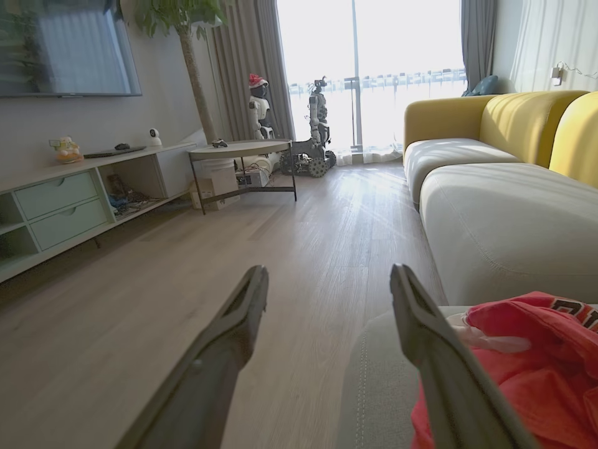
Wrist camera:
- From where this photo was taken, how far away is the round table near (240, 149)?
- Depth: 2158 mm.
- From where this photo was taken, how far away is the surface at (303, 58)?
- Depth: 3589 mm.
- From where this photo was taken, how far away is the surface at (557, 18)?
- Depth: 1760 mm.
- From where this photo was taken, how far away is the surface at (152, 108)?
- Depth: 2593 mm.
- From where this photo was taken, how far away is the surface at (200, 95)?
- Depth: 2773 mm.
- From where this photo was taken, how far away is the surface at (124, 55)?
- Depth: 2303 mm.
